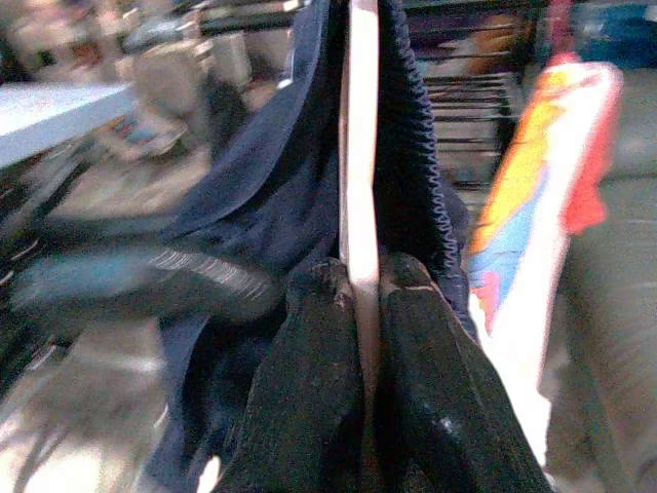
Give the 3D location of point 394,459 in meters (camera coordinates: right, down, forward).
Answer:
(0.010, 0.035, 0.065)

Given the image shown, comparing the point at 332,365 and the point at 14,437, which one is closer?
the point at 332,365

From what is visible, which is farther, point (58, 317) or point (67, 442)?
point (67, 442)

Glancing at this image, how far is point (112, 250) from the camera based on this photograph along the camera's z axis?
0.108 metres

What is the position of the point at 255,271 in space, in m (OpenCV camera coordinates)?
(-0.019, 0.008, 0.107)

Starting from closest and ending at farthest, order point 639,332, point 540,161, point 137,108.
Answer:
1. point 540,161
2. point 639,332
3. point 137,108

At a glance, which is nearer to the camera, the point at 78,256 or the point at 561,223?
the point at 78,256

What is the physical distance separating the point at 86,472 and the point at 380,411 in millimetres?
989

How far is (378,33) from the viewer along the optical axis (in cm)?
8.8

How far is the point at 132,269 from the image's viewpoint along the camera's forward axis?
106mm

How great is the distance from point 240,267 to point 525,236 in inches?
13.33

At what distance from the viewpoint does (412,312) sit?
69mm

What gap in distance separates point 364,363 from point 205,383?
0.069m

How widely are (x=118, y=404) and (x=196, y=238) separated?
3.238 ft

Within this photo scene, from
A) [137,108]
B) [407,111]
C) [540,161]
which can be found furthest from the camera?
[137,108]

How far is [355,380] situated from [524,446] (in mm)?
24

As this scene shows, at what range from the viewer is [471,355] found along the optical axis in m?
0.064

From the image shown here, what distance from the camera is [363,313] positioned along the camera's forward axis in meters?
0.079

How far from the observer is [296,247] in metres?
0.121

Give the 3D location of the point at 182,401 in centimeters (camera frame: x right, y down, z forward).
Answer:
(-4.2, 4.6, 11.9)

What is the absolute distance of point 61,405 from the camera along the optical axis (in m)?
0.930

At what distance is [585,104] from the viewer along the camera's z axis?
14.59 inches
